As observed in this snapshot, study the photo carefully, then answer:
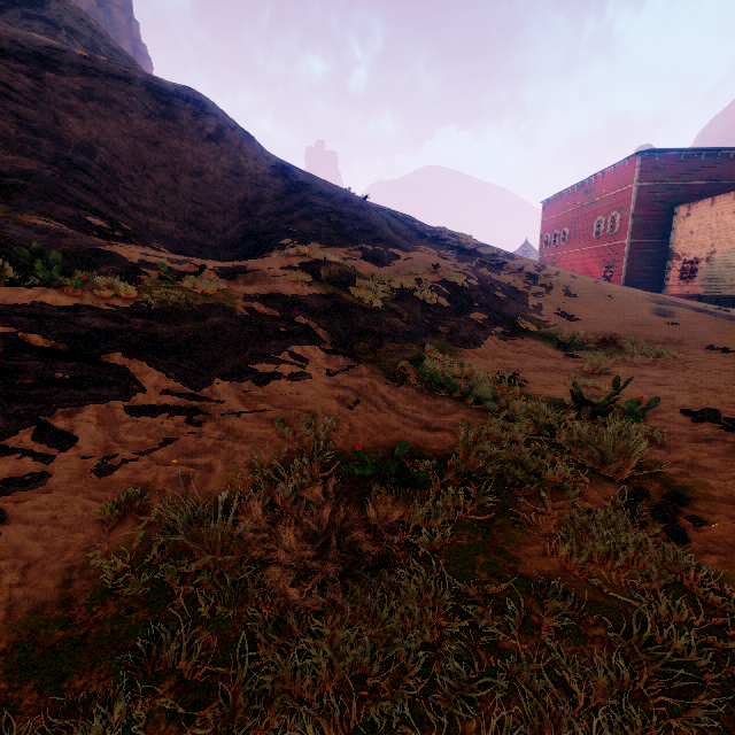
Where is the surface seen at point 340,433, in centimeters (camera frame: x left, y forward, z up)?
(29, 401, -72)

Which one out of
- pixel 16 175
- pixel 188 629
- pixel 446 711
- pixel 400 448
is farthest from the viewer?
pixel 16 175

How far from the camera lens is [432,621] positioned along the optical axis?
2.03m

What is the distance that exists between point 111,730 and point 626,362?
1001 centimetres

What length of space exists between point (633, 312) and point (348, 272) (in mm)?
10973

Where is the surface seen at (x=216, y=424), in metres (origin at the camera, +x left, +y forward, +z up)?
(1.54, 3.74, -0.58)

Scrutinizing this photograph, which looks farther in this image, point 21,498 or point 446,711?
point 21,498

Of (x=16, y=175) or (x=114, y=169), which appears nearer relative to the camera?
(x=16, y=175)

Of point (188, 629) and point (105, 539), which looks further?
point (105, 539)

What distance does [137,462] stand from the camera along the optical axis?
306 centimetres

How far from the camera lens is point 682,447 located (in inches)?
161

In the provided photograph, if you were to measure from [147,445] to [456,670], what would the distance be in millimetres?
2954

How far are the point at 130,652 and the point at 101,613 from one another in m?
0.35

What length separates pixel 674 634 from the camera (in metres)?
1.84

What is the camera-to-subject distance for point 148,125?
1246 centimetres

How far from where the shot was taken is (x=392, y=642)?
1.83 m

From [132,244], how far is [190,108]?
30.7ft

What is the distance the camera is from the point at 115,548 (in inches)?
93.6

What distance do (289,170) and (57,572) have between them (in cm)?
1816

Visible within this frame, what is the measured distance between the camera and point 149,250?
794 centimetres

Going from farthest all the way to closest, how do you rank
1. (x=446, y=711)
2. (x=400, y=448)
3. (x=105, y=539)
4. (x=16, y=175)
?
(x=16, y=175), (x=400, y=448), (x=105, y=539), (x=446, y=711)

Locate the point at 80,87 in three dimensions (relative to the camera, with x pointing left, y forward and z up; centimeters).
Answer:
(876, 1123, 855)

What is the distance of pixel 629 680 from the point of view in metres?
1.65
